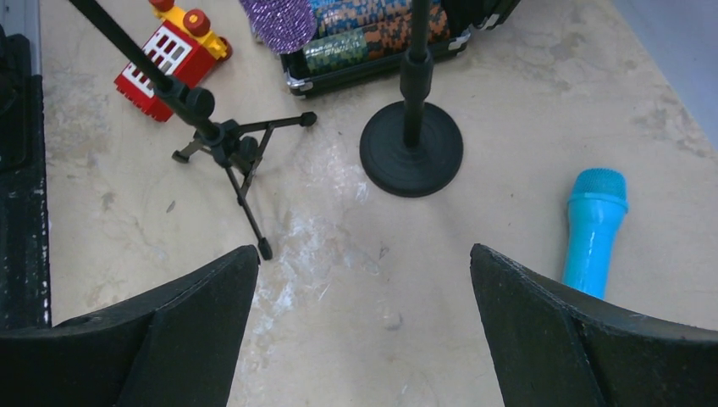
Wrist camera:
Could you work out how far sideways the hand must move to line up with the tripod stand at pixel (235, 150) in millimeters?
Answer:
113 millimeters left
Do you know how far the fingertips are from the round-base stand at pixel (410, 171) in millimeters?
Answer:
239 millimeters
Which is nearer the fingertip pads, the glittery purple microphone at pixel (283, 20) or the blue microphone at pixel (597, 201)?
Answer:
The glittery purple microphone
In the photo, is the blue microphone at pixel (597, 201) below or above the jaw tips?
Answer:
Above
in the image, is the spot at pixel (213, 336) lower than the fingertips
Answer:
Yes
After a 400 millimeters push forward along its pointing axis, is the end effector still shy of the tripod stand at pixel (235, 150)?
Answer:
No
